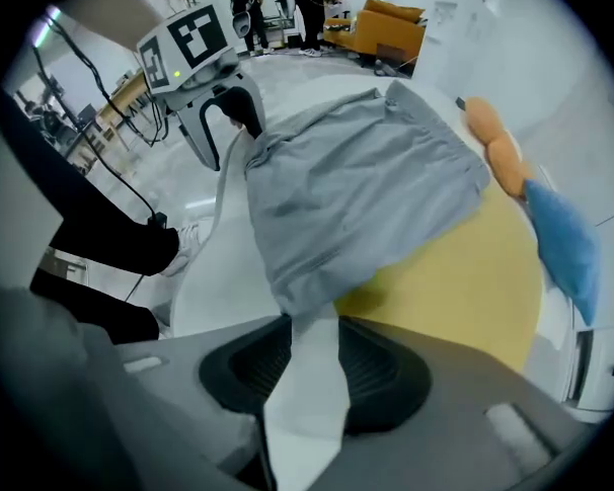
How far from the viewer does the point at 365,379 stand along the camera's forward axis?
7.8 cm

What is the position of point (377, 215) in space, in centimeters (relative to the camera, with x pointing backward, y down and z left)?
(-12.4, -2.6, -6.1)

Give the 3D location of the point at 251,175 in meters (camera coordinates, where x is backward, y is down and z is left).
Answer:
(-0.173, -0.085, 0.068)

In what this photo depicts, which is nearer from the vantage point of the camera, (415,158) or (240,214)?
(415,158)

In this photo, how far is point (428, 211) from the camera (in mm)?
117

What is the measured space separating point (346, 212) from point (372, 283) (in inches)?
2.55

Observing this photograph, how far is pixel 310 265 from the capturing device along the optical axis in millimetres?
124

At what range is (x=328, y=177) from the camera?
0.14 metres

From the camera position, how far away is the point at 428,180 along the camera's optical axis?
0.12m

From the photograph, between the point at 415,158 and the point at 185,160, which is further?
the point at 185,160

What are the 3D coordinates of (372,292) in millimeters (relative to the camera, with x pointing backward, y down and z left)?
(-107, 35, -49)

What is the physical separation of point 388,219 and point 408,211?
0.02 meters

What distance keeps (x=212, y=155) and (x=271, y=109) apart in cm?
16.9

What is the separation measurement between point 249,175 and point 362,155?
133mm

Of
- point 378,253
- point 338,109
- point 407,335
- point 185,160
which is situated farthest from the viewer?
point 185,160

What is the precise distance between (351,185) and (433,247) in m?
0.09

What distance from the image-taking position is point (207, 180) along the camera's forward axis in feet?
1.54

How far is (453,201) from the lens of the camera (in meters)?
0.10

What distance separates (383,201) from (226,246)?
16.8 cm

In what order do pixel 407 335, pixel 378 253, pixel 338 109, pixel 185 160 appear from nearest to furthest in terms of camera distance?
pixel 407 335 < pixel 378 253 < pixel 338 109 < pixel 185 160

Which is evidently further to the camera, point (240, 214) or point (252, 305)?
point (240, 214)

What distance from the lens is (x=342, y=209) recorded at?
0.429 ft

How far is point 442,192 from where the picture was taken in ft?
0.38
